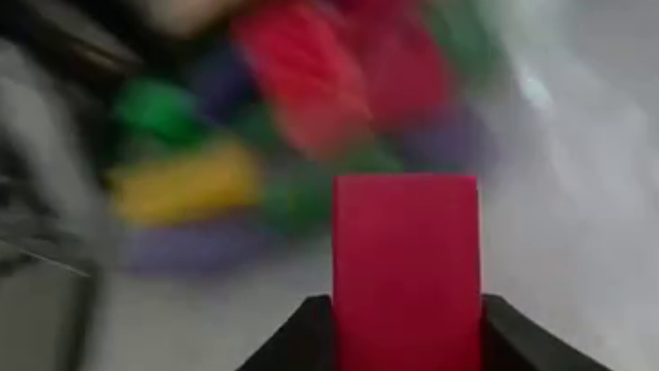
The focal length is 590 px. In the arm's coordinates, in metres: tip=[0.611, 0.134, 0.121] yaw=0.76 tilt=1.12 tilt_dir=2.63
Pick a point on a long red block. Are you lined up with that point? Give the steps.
Long red block: at (410, 355)
Where the gripper would land if it went straight down: (403, 324)
Offset right in the picture ≈ 0.005 m
Offset up in the picture ≈ -0.011 m
Picture right, in the arm's axes = (cos(yaw), sin(yaw)) = (cos(0.76), sin(0.76)) = (0.725, 0.689)
Picture up, in the arm's axes = (-sin(yaw), cos(yaw)) = (-0.689, 0.725)
Move = offset right · picture right + offset up · picture up = 0.005 · (0.725, 0.689) + (-0.011) · (-0.689, 0.725) = (0.011, -0.005) m
Target = tip + move = (0.611, 0.134) + (0.011, -0.005) = (0.622, 0.129) m
Length of the move = √(0.011² + (-0.005)²) = 0.012 m
Lined up (within 0.02 m)? 0.012 < 0.02, so yes
